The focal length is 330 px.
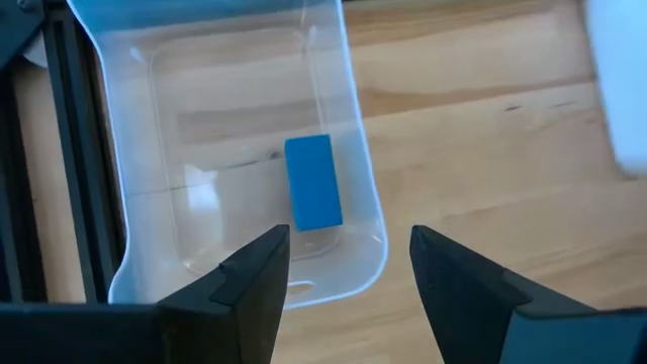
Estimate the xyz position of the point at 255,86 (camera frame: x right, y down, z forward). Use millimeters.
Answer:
(-53, -74, 247)

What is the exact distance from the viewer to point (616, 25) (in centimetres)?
25.7

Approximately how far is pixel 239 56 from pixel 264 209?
4.63 inches

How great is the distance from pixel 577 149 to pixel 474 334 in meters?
0.28

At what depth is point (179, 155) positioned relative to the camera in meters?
0.24

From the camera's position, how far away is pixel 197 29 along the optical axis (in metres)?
0.24

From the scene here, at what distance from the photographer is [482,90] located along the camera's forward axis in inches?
10.55

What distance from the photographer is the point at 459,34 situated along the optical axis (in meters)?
0.27

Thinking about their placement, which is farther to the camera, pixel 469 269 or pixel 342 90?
pixel 342 90

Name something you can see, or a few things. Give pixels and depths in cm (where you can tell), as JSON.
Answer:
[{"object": "blue block", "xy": [311, 182], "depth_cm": 21.7}, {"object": "clear bin", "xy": [349, 152]}]

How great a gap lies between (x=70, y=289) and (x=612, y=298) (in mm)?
417

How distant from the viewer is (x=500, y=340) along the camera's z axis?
0.06 metres

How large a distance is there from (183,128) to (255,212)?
81 mm

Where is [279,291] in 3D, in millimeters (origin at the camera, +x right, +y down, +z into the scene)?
(-12, 29, 88)

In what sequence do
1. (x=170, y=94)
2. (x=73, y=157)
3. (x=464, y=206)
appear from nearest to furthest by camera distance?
(x=73, y=157), (x=170, y=94), (x=464, y=206)

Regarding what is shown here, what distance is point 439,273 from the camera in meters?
0.09

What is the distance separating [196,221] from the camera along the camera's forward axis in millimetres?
236

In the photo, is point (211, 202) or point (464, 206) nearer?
point (211, 202)
